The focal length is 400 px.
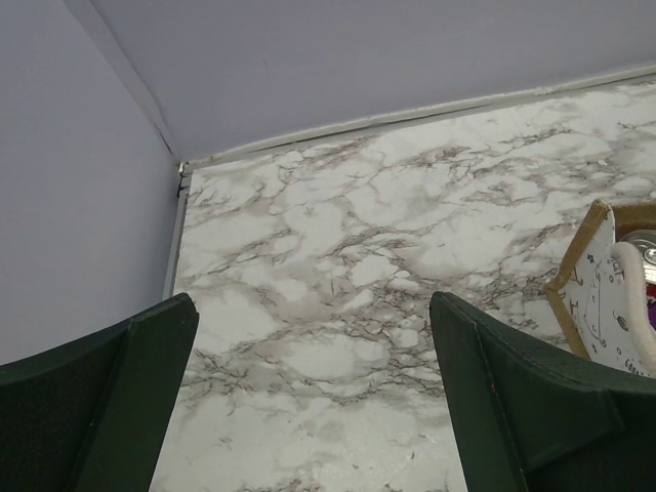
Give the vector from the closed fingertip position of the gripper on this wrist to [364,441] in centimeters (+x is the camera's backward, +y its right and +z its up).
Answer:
(-24.2, 3.9, -16.7)

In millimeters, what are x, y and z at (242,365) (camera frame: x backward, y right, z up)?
(-459, -102, -130)

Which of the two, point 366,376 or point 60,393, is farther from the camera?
point 366,376

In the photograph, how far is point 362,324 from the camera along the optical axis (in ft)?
1.512

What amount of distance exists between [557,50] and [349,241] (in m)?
0.437

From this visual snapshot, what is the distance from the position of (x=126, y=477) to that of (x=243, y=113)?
0.621 meters

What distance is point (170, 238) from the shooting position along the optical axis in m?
0.634

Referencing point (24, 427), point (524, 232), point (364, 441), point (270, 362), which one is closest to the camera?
point (24, 427)

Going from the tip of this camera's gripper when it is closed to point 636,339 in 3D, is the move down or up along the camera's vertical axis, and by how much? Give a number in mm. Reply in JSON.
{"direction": "down", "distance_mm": 43}

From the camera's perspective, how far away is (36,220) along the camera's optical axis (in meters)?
0.382

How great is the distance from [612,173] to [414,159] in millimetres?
255

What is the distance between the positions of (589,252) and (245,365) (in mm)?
366

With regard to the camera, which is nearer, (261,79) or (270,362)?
(270,362)

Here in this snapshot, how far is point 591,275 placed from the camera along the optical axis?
34.8cm

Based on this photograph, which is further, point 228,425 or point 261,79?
point 261,79

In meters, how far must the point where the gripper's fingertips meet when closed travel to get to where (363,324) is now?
0.321

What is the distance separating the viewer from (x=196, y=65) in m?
0.580

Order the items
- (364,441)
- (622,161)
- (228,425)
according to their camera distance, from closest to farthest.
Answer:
(364,441)
(228,425)
(622,161)

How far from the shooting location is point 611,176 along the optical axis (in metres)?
0.511

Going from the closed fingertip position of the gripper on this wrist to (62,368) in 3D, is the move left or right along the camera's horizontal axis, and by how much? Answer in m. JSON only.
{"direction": "left", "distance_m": 0.046}

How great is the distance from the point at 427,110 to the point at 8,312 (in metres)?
0.599

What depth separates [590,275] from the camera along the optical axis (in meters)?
0.352

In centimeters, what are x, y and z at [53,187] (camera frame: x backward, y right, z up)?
(-41.1, -28.8, 6.7)

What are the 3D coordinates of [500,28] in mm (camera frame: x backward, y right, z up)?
(-569, 242, 320)

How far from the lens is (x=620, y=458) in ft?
0.186

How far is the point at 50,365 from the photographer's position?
0.261 ft

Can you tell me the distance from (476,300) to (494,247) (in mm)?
77
